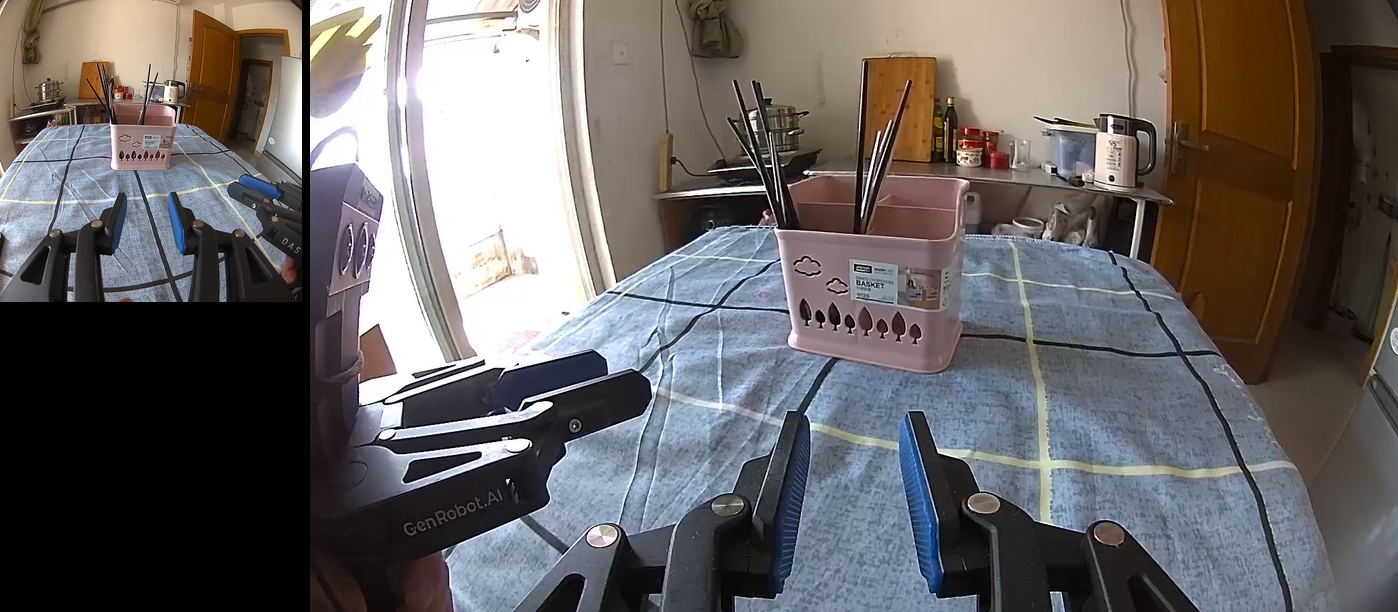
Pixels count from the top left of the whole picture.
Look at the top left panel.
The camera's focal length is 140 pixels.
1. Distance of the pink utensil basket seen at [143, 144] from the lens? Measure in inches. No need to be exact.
Somewhere near 12 inches.
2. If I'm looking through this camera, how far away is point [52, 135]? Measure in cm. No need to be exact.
Roughly 47 centimeters from the viewpoint.
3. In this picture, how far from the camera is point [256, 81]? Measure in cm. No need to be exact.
Approximately 256 centimeters.
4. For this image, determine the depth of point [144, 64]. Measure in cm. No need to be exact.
Approximately 149 centimeters.
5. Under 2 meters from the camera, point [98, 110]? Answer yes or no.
yes
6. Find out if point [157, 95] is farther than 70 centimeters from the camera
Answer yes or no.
yes
